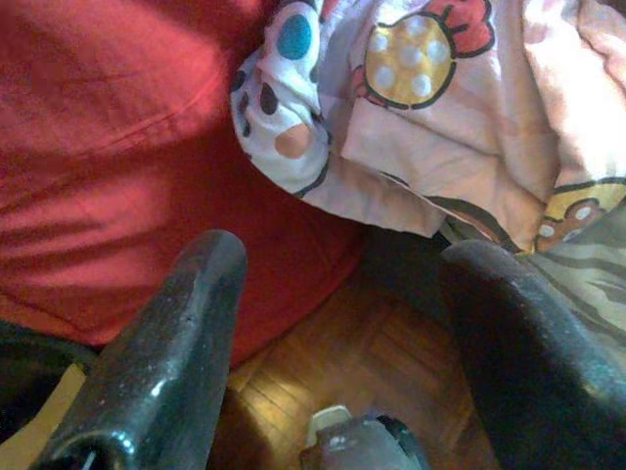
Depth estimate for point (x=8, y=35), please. Around 14.2 centimeters.
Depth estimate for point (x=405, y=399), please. Around 56.9 centimeters.
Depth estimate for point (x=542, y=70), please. Around 22.5 centimeters.
